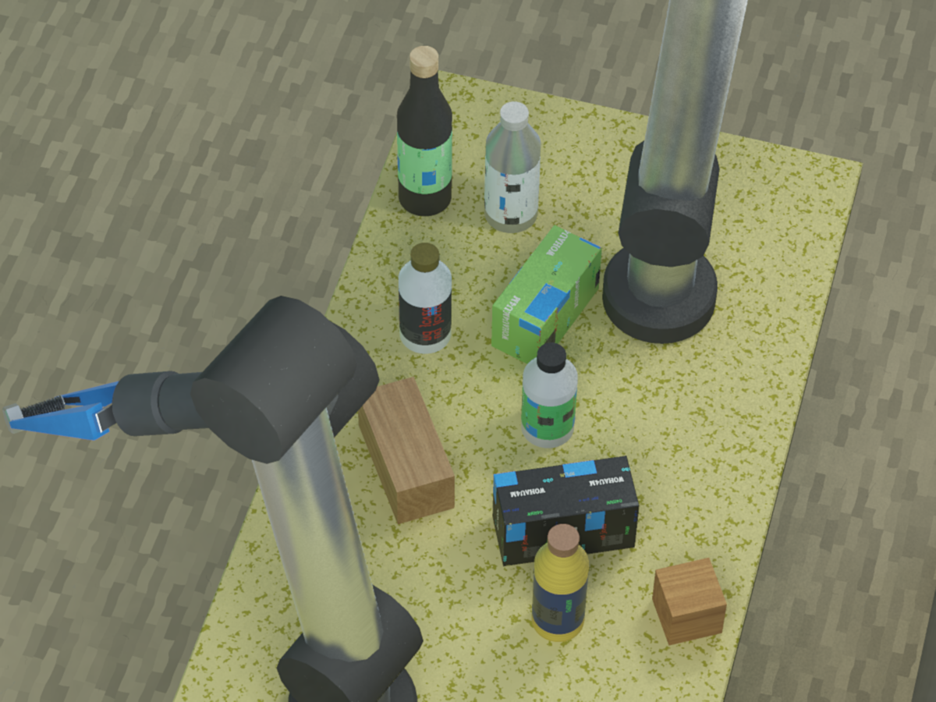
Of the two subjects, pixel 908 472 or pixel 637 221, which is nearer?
pixel 637 221

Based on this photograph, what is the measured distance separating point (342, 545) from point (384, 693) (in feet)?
0.817

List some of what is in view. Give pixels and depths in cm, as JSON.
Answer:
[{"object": "block", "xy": [407, 452], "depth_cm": 281.8}]

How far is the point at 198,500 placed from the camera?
3719mm

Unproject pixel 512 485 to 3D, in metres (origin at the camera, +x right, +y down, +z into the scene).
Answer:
(0.044, 0.135, 2.772)

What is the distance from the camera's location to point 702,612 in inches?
107.10

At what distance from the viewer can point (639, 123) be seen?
124.41 inches

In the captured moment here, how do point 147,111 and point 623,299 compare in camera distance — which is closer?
point 623,299

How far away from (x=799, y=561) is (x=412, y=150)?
0.979m

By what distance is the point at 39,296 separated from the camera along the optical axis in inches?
154.28

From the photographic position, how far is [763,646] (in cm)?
359.4

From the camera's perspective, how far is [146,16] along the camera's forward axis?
4237 mm

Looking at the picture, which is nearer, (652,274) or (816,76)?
(652,274)

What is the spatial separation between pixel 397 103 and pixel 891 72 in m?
0.750

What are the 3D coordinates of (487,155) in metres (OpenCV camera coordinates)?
(0.021, -0.211, 2.984)

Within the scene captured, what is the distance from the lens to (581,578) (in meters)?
2.676

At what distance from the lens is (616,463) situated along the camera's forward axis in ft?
9.148

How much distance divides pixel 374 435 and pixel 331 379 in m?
0.539
